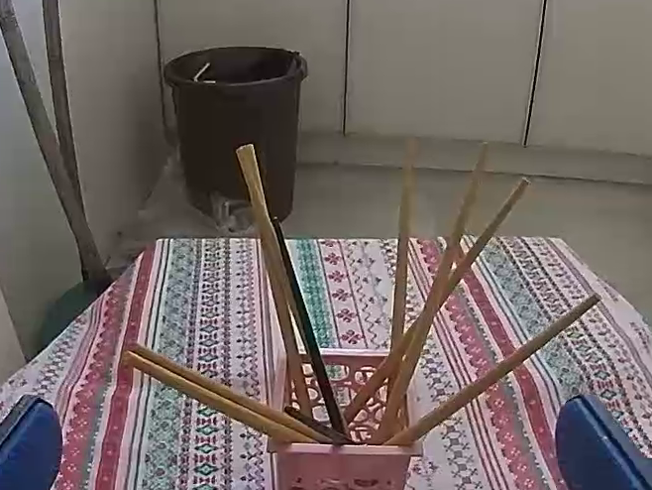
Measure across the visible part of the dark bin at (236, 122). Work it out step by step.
Physical span ≈ 21.9 cm
Edge pixels: (175, 124), (297, 136)
Span in the image = √((297 − 175)² + (136 − 124)²) = 123 px
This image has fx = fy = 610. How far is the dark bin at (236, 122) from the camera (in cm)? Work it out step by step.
Distance from the camera = focal length × physical span / span in the image = 610 × 21.9 / 123 = 108.6 cm
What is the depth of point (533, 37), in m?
1.162
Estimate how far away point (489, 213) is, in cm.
121.6
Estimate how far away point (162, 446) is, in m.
0.404
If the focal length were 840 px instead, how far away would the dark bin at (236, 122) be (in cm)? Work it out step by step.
Distance from the camera = focal length × physical span / span in the image = 840 × 21.9 / 123 = 149.6 cm
